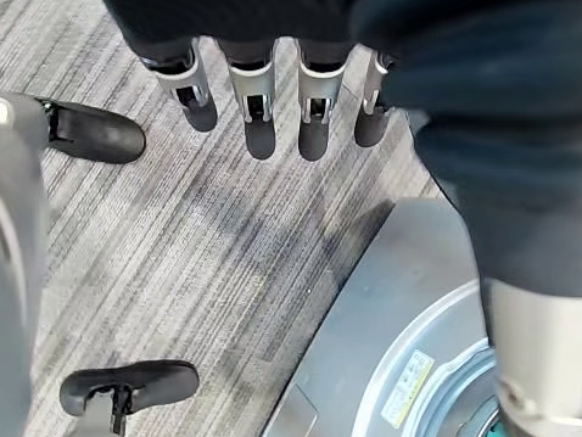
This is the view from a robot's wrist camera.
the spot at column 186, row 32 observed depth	3.1 inches.
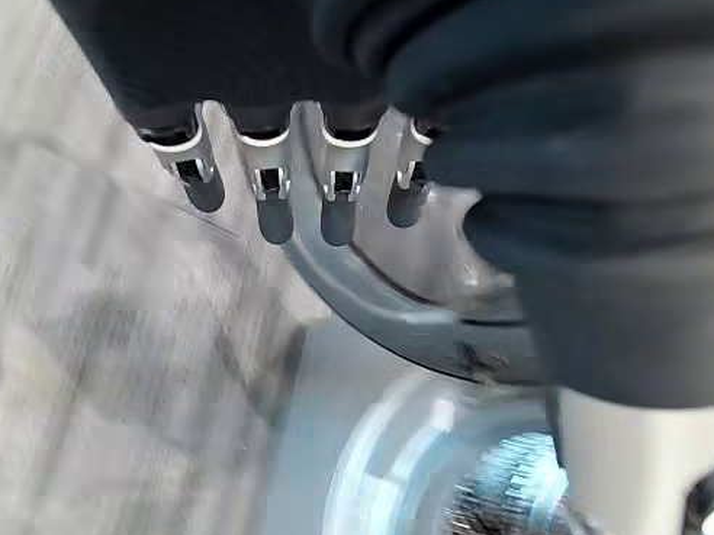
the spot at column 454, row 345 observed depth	15.9 inches.
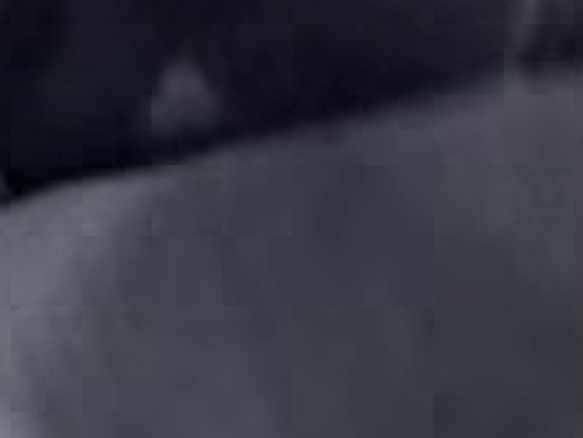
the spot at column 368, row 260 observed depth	3.0 inches.
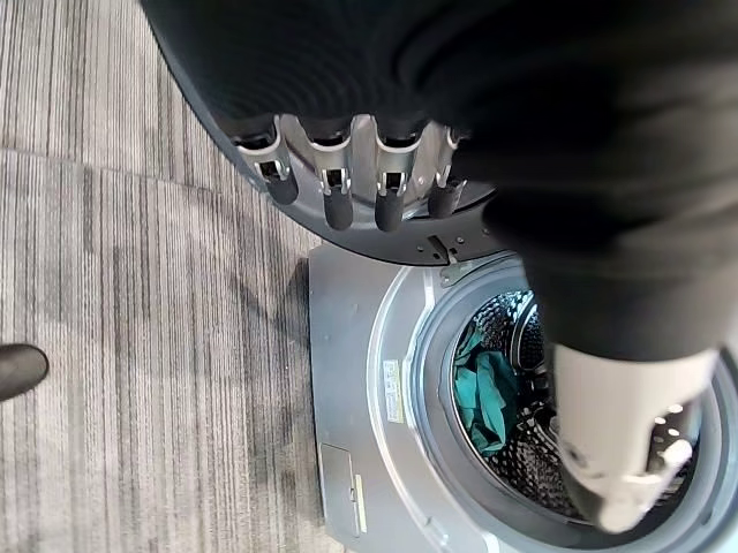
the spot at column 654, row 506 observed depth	12.1 inches.
